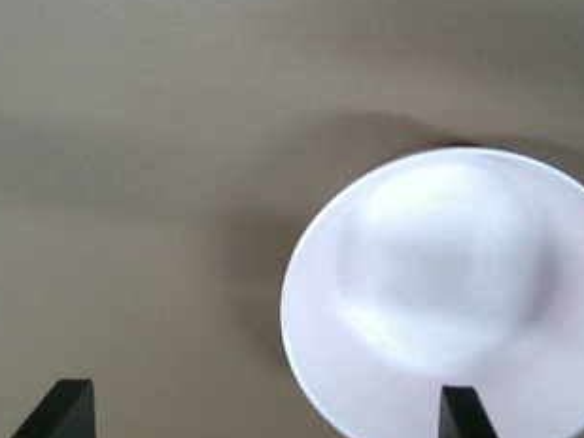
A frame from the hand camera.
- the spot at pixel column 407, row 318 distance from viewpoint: 28.2 cm
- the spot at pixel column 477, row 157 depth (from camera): 24.5 cm
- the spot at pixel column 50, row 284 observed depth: 30.2 cm
